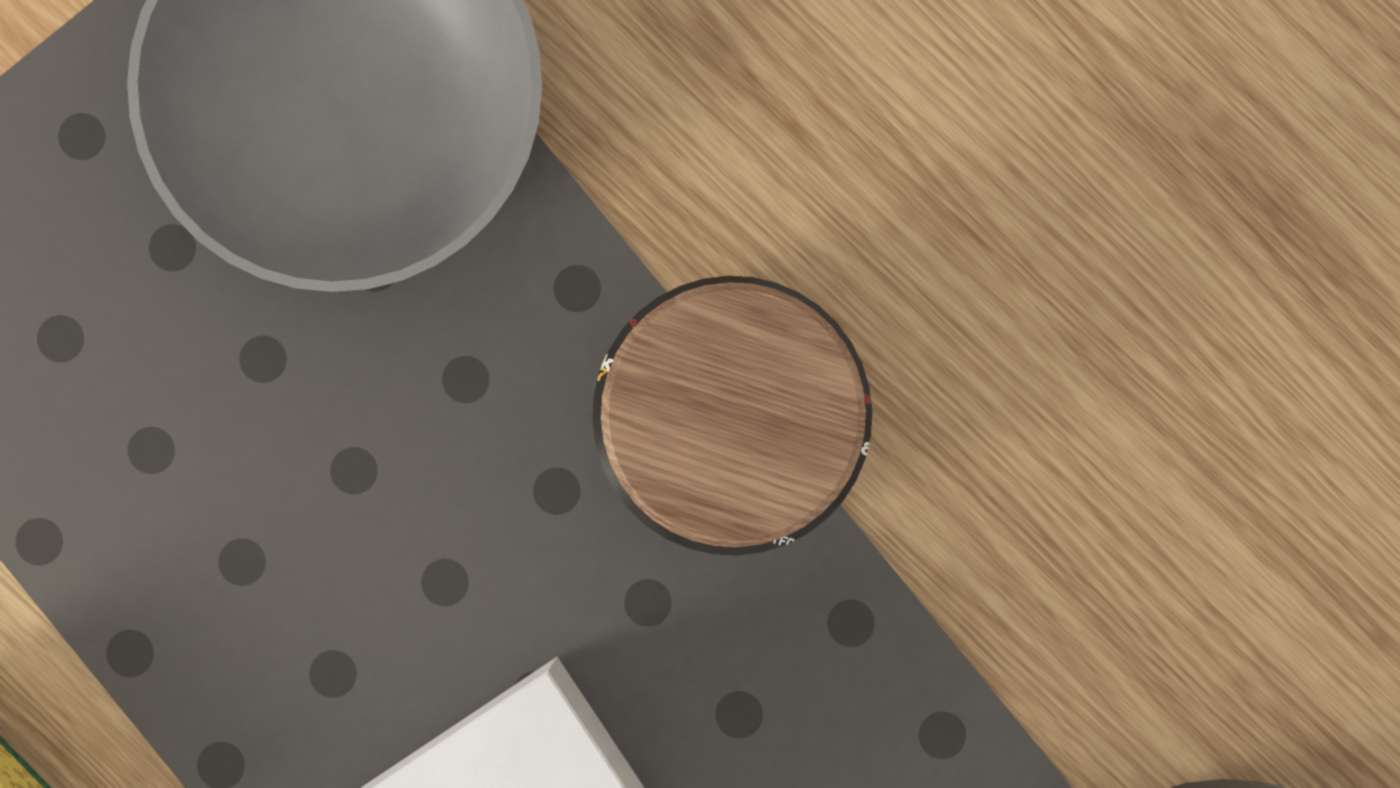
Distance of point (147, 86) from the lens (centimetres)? 77.1 centimetres
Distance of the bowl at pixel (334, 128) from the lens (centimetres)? 79.5 centimetres
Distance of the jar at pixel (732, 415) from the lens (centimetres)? 66.8 centimetres
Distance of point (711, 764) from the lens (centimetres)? 79.6 centimetres
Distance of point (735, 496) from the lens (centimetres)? 66.8 centimetres
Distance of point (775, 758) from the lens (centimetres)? 79.6 centimetres
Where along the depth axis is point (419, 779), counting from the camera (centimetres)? 74.5 centimetres
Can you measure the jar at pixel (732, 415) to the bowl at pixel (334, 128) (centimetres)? 19.4 centimetres
